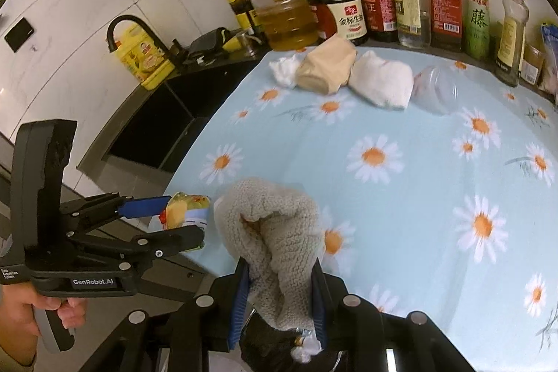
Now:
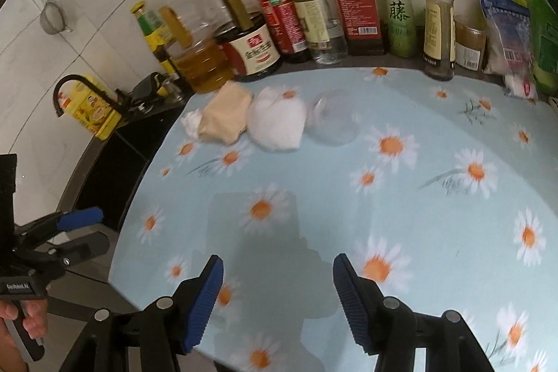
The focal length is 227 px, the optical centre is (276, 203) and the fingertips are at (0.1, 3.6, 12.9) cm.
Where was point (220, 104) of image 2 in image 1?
[324, 54]
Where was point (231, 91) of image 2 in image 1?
[338, 44]
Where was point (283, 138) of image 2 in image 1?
[394, 96]
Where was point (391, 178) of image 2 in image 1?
[485, 151]
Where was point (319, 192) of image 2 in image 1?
[429, 149]
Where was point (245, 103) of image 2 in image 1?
[349, 59]
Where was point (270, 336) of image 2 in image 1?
[387, 289]
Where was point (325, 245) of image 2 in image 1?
[440, 197]
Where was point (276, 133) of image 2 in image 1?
[388, 90]
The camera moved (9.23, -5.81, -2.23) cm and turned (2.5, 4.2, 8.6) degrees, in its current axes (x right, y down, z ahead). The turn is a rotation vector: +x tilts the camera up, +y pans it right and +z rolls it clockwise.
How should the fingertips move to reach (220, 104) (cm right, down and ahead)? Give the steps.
In image 1: (324, 54)
Lens distortion: too large to triangulate
Depth ≈ 27.7 cm
Right of the camera ≈ -7.5 cm
Down from the camera ≈ -13.3 cm
From the fingertips = (right, down, depth) - fingertips = (-7.5, -13.3, 27.7) - (0.1, 3.6, 12.9) = (-7.6, -16.9, 14.8) cm
Would the fingertips close on that exact spot? no
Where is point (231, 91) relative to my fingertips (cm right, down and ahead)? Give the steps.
In image 1: (338, 44)
Lens distortion: too large to triangulate
Depth ≈ 27.2 cm
Right of the camera ≈ -6.0 cm
Down from the camera ≈ -14.9 cm
From the fingertips = (right, down, depth) - fingertips = (-6.0, -14.9, 27.2) - (0.1, 3.6, 12.9) = (-6.1, -18.5, 14.3) cm
Would the fingertips close on that exact spot? no
